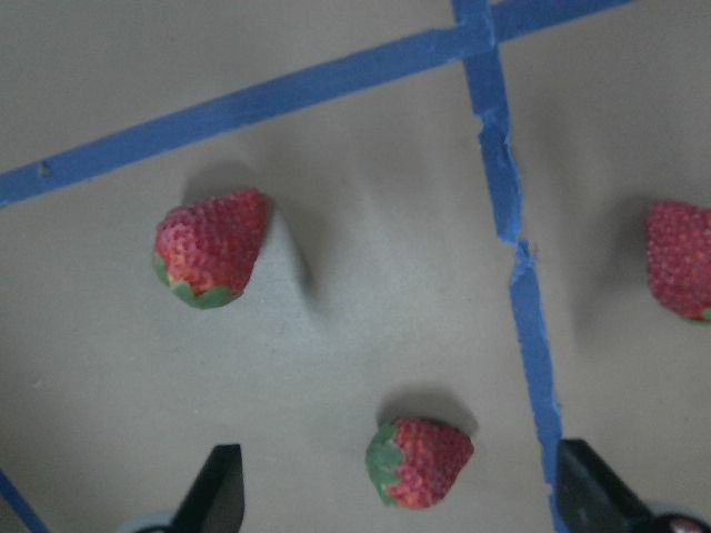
viewer distance to the surface at (687, 404) = 18.6 cm
viewer distance to the surface at (538, 309) = 17.3 cm
viewer distance to the surface at (691, 88) = 14.0 cm
viewer distance to the surface at (537, 450) = 20.1 cm
viewer distance to the surface at (547, 98) = 14.4 cm
